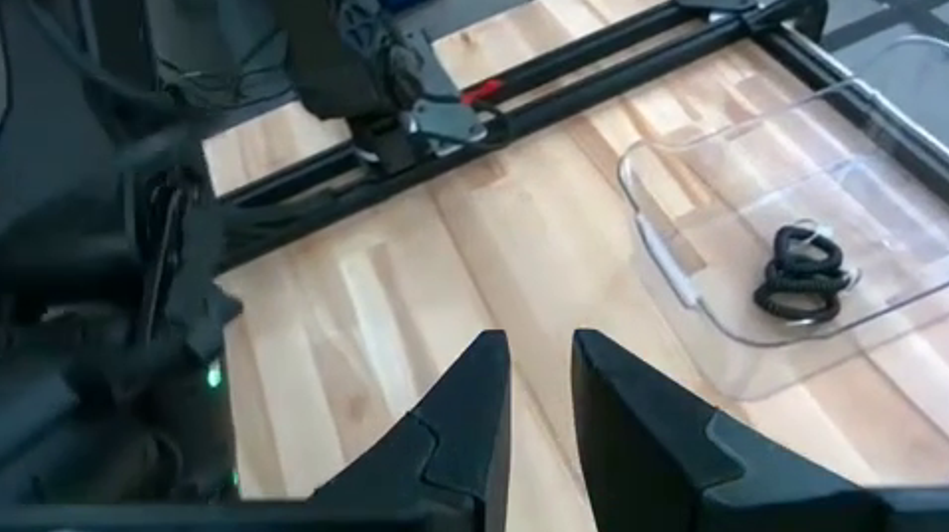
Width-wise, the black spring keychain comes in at 5.3 cm.
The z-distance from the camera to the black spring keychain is 45.7 cm.
